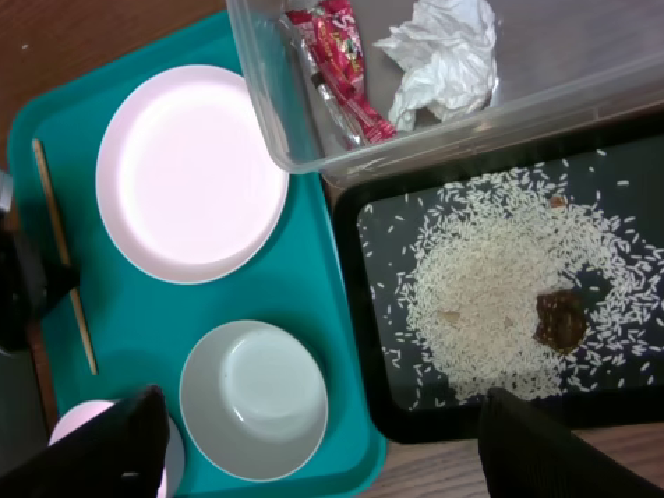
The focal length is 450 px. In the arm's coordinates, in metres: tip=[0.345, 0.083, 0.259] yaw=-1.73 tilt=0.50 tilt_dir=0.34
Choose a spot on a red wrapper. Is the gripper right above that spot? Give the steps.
Red wrapper: pixel (327, 23)
Going straight down, the gripper lands at: (409, 292)
Gap right in the picture ≈ -0.062 m
Gap up in the picture ≈ 0.209 m
Picture right, in the arm's axes = (cos(yaw), sin(yaw)) = (cos(-1.73), sin(-1.73)) = (-0.159, -0.987)
Picture up, in the arm's axes = (-sin(yaw), cos(yaw)) = (0.987, -0.159)
Move = gap right · picture right + gap up · picture up = -0.062 · (-0.159, -0.987) + 0.209 · (0.987, -0.159) = (0.216, 0.028) m
New position = tip + move = (0.345, 0.083) + (0.216, 0.028) = (0.561, 0.111) m
Distance to move = √(0.216² + 0.028²) = 0.218 m
Lined up (within 0.02 m)? 0.218 ≥ 0.02, so no
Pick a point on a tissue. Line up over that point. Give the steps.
Tissue: pixel (441, 45)
Going straight down, the gripper lands at: (409, 292)
Gap right in the picture ≈ 0.024 m
Gap up in the picture ≈ 0.169 m
Picture right, in the arm's axes = (cos(yaw), sin(yaw)) = (cos(-1.73), sin(-1.73)) = (-0.159, -0.987)
Picture up, in the arm's axes = (-sin(yaw), cos(yaw)) = (0.987, -0.159)
Move = gap right · picture right + gap up · picture up = 0.024 · (-0.159, -0.987) + 0.169 · (0.987, -0.159) = (0.163, -0.051) m
New position = tip + move = (0.345, 0.083) + (0.163, -0.051) = (0.508, 0.032) m
Distance to move = √(0.163² + (-0.051)²) = 0.171 m
Lined up before moving (within 0.02 m)? 0.171 ≥ 0.02, so no
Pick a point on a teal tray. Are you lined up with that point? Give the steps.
Teal tray: pixel (149, 315)
Going straight down, the gripper lands at: (409, 292)
Gap right in the picture ≈ -0.236 m
Gap up in the picture ≈ -0.029 m
Picture right, in the arm's axes = (cos(yaw), sin(yaw)) = (cos(-1.73), sin(-1.73)) = (-0.159, -0.987)
Picture up, in the arm's axes = (-sin(yaw), cos(yaw)) = (0.987, -0.159)
Move = gap right · picture right + gap up · picture up = -0.236 · (-0.159, -0.987) + (-0.029) · (0.987, -0.159) = (0.009, 0.238) m
New position = tip + move = (0.345, 0.083) + (0.009, 0.238) = (0.354, 0.321) m
Distance to move = √(0.009² + 0.238²) = 0.238 m
Lined up (within 0.02 m)? 0.238 ≥ 0.02, so no
